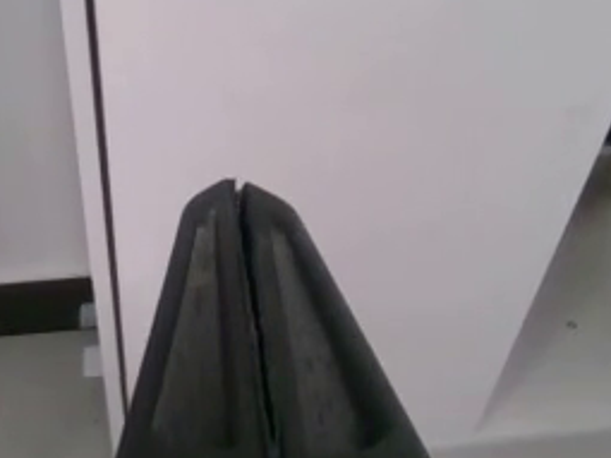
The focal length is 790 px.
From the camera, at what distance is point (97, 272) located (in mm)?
353

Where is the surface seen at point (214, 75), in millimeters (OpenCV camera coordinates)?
(-36, -58, 300)

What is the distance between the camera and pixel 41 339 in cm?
72.7

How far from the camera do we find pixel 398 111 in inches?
13.30

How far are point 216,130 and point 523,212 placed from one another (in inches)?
6.49

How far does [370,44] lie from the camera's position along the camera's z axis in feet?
1.021

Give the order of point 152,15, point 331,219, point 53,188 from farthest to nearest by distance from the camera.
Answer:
point 53,188, point 331,219, point 152,15

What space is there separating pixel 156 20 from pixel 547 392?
42.7cm

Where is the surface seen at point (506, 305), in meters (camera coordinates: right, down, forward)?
(0.105, 0.042, 0.452)

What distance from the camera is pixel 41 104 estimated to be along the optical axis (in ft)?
1.916

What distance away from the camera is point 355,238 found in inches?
15.10

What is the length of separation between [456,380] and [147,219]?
238mm

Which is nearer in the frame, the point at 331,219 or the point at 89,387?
the point at 331,219

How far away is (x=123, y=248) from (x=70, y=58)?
0.323ft

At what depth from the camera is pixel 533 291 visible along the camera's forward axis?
449 mm

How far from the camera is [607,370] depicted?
2.011ft

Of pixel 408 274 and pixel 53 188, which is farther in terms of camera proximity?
pixel 53 188

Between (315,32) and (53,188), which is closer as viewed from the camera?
(315,32)

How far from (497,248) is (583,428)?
8.81 inches

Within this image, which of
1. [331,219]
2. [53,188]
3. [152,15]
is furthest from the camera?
[53,188]

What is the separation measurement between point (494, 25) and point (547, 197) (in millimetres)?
108

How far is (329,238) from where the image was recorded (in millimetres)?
379

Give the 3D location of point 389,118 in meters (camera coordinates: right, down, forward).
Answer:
(0.032, -0.045, 0.339)
